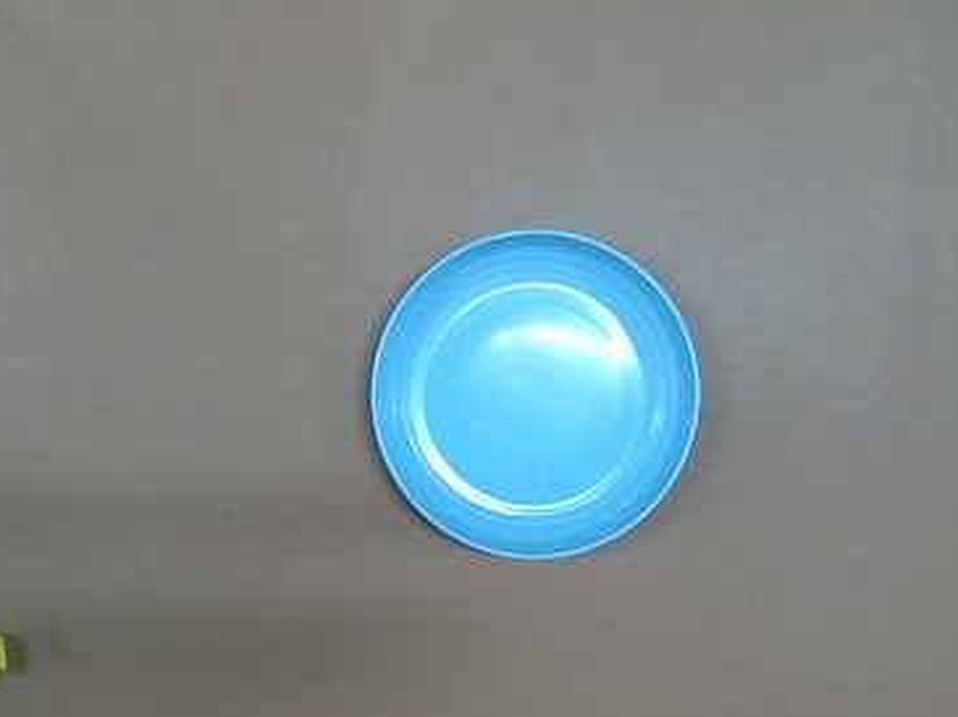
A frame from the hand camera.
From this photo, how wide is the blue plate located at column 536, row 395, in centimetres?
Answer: Roughly 19.6 centimetres.
